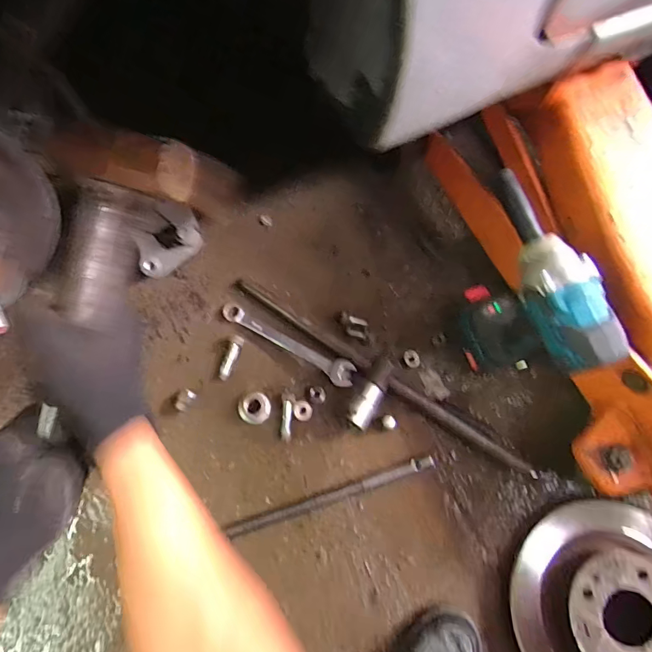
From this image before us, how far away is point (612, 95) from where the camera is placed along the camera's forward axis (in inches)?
18.02

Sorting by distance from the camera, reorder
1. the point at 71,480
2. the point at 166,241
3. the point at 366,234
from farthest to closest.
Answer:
the point at 366,234 > the point at 166,241 > the point at 71,480

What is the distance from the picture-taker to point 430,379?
0.610 metres

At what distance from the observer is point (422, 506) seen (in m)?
0.568

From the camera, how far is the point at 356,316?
0.625 meters

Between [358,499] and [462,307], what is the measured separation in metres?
0.293

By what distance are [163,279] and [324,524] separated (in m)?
0.407

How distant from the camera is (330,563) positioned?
546 millimetres

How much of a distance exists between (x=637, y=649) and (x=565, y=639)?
72mm

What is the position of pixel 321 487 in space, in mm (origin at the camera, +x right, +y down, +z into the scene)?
(-5, 211, 567)

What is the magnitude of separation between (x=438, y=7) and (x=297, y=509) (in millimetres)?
533

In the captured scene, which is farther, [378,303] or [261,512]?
[378,303]

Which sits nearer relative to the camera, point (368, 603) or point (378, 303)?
point (368, 603)

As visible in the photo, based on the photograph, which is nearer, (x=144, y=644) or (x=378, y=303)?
(x=144, y=644)

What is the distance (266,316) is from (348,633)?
40.9 cm

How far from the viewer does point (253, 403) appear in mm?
579

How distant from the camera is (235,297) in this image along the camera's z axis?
626mm

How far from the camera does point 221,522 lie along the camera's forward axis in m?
0.550

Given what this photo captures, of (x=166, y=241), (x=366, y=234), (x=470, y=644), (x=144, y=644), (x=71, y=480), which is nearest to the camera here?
(x=144, y=644)

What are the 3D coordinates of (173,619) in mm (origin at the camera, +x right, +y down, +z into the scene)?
(-92, 178, 263)

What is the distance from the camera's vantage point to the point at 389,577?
0.543m

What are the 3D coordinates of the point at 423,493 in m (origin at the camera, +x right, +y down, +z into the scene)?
(0.127, 0.220, 0.571)

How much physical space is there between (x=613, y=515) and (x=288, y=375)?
1.508 ft
